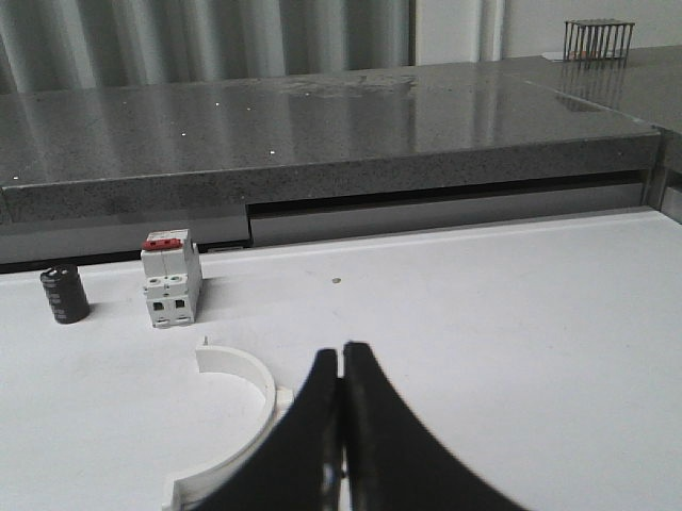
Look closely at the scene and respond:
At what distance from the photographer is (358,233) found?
600mm

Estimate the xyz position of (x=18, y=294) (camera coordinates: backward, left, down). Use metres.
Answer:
(-0.527, 0.317, 0.051)

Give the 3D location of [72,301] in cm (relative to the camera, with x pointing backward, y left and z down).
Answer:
(-46.4, 23.2, 5.2)

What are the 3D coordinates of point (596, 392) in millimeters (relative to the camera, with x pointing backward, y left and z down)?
(-364, -178, 103)

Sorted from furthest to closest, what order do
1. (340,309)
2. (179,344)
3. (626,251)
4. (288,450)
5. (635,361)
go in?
1. (626,251)
2. (340,309)
3. (179,344)
4. (635,361)
5. (288,450)

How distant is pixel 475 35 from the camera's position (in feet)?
3.564

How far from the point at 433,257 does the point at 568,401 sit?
22.0cm

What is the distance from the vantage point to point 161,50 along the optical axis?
1027 mm

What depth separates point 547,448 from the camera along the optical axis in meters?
0.323

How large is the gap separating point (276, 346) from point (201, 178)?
203 mm

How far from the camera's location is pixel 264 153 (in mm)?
577

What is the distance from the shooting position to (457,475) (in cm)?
6.7

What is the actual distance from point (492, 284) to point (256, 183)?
0.255 meters

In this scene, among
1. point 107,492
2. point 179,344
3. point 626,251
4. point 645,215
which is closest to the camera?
point 107,492

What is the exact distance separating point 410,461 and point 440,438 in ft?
0.937

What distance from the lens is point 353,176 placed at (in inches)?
21.60

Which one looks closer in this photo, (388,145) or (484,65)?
(388,145)

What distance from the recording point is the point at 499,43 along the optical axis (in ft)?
3.593

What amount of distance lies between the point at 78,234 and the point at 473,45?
34.28 inches

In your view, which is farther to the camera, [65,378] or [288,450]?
[65,378]

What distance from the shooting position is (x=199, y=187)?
536 mm

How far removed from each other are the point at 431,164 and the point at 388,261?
4.41 inches

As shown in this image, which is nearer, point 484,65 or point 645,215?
point 645,215
